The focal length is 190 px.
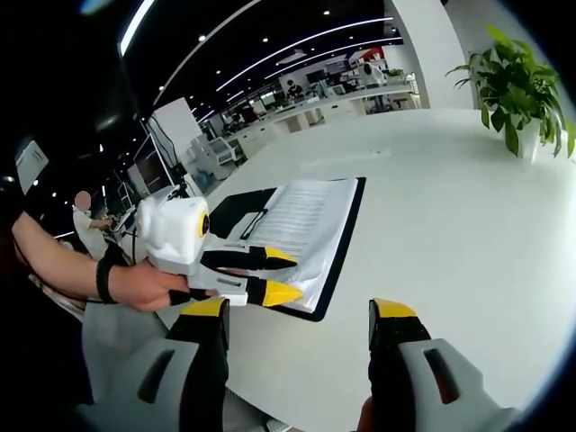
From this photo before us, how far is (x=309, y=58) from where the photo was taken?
415.3cm

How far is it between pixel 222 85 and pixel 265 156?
17.492ft

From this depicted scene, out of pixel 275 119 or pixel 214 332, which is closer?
pixel 214 332

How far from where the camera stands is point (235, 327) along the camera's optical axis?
232mm

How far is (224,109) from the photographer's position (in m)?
4.610

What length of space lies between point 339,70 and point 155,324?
18.066 feet

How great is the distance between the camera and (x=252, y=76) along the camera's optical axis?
14.493 feet

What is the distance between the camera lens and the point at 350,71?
3609 mm

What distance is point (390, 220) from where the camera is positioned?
277 millimetres

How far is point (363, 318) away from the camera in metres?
0.181

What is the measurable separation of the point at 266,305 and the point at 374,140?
585mm

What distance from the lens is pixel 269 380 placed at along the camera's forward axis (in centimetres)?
15.6

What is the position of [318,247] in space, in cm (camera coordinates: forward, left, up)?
(28.1, -3.4, -4.0)

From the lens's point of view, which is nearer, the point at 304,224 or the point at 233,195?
the point at 304,224

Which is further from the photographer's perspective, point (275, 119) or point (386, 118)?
point (275, 119)

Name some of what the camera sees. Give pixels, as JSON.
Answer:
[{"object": "leafy potted plant", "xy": [521, 85]}]

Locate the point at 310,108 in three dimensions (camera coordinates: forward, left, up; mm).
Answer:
(2261, -197, 1517)

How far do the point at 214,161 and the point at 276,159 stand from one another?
315.8 centimetres
